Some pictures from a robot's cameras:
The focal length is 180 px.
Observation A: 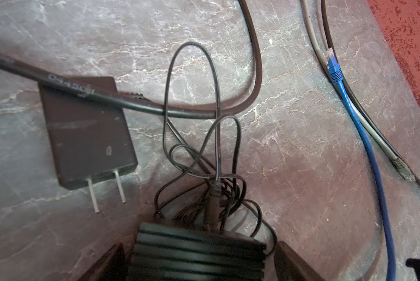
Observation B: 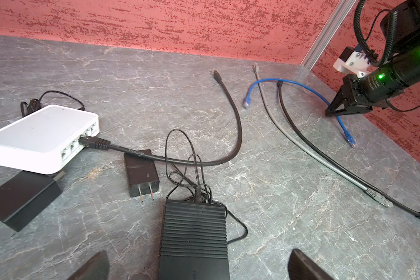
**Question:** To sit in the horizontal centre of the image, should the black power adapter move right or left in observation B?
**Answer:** right

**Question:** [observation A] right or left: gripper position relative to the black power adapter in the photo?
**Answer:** right

